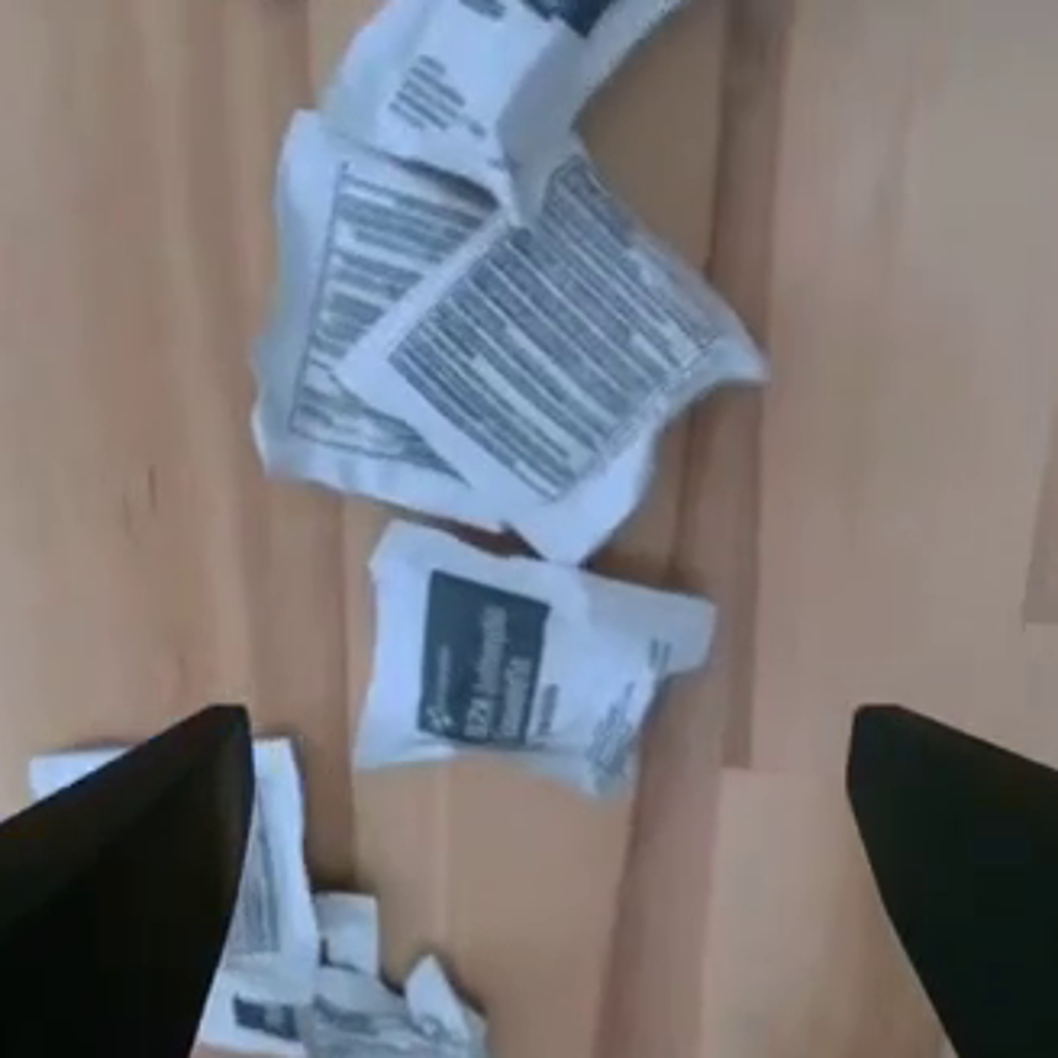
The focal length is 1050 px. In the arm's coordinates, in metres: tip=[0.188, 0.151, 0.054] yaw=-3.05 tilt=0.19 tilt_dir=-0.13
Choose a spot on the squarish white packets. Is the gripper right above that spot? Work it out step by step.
Squarish white packets: at (517, 659)
Spot straight below the gripper: (605, 575)
Gap right in the image ~ -0.014 m
Gap up in the image ~ -0.016 m
Image right, in the arm's axes = (cos(yaw), sin(yaw)) = (cos(-3.05), sin(-3.05)) = (-0.996, -0.091)
Image up, in the arm's axes = (-sin(yaw), cos(yaw)) = (0.091, -0.996)
Move = gap right * image right + gap up * image up = -0.014 * (-0.996, -0.091) + (-0.016) * (0.091, -0.996) = (0.012, 0.017) m
Goal = tip + move = (0.188, 0.151) + (0.012, 0.017) = (0.200, 0.168) m
Distance to move = sqrt(0.012**2 + 0.017**2) = 0.021 m
Lined up (within 0.02 m)? 0.021 >= 0.02, so no
